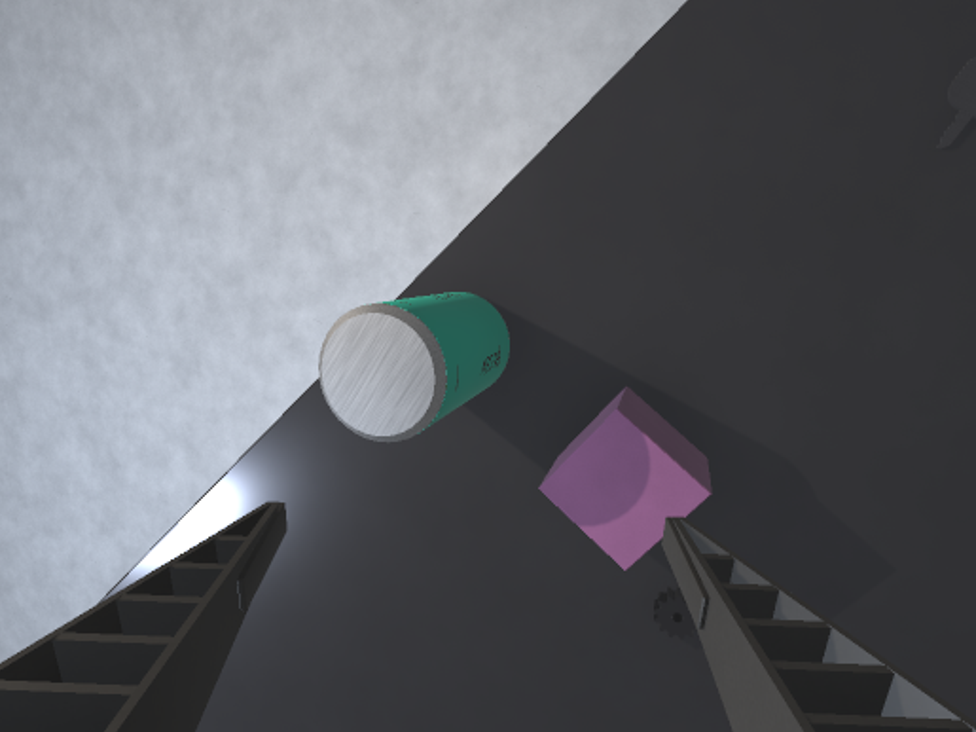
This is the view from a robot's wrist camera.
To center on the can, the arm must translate left.
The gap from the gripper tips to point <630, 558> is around 7.9 inches.
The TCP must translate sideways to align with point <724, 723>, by 6.0 inches right.
